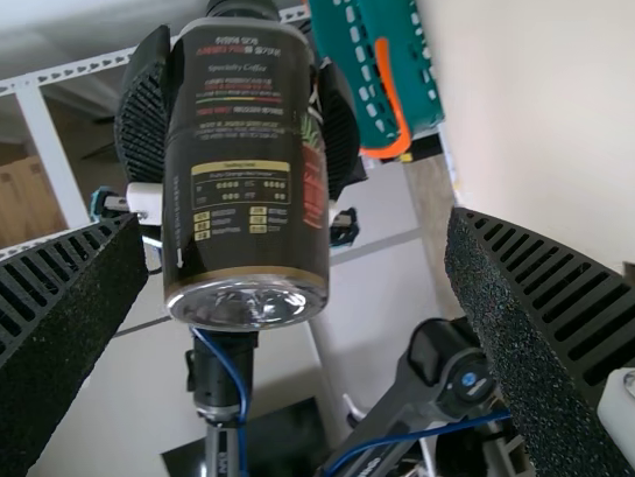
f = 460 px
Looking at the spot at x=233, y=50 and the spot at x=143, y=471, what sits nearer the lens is the spot at x=233, y=50.
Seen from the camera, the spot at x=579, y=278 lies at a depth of 0.081 m.
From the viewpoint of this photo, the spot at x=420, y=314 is 2.977 m away.
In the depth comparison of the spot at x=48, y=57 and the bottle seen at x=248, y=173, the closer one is the bottle seen at x=248, y=173.
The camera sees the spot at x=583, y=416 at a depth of 0.063 m.
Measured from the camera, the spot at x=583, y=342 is 0.071 m away.
